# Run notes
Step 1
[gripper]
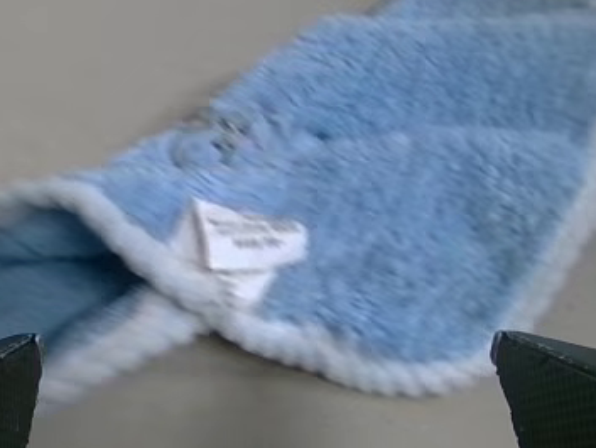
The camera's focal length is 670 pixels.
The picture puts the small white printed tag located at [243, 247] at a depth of 14.4 centimeters.
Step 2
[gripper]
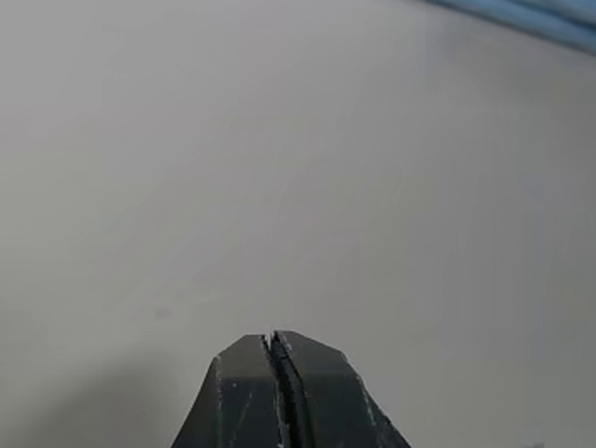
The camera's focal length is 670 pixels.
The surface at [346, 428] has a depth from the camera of 6.9 centimeters.
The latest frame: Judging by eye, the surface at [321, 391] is 7.3 centimeters from the camera.
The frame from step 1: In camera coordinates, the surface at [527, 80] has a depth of 20.9 centimeters.
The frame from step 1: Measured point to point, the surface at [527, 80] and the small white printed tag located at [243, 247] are 11.2 centimeters apart.
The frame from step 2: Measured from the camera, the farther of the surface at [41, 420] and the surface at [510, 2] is the surface at [510, 2].
